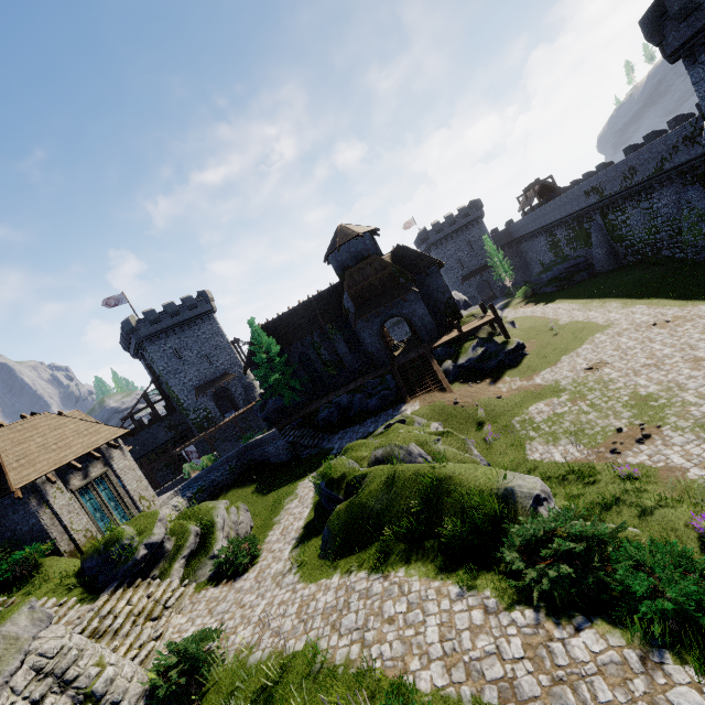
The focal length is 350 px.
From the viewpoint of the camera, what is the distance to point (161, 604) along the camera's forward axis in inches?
510

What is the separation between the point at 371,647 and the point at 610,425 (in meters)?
13.4

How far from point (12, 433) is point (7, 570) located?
638cm

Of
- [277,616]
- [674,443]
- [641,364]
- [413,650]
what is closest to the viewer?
[413,650]

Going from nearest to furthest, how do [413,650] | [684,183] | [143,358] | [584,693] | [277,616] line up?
[584,693] < [413,650] < [277,616] < [684,183] < [143,358]

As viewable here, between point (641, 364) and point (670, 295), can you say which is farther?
point (670, 295)

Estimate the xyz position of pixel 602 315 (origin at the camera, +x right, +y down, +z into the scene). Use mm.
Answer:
(19752, -2921, 27906)

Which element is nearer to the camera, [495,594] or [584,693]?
[584,693]

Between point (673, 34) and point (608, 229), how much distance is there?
22095 mm

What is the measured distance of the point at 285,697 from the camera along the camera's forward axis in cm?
748

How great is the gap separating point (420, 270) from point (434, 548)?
26727 mm

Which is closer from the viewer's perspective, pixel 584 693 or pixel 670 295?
pixel 584 693

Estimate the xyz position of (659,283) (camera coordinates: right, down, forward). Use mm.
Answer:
(24410, -5478, 28047)

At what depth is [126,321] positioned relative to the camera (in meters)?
43.6

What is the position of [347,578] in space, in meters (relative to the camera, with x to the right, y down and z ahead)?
(-0.14, 6.47, 10.07)

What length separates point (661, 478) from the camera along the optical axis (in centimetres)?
1138

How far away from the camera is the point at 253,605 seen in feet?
37.2

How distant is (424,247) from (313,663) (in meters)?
66.2

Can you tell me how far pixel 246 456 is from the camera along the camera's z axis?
27828 mm

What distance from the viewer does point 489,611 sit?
7.30 m

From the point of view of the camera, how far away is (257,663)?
8.80 m

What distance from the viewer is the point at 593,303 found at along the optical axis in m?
31.9

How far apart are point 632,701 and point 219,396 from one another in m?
49.5
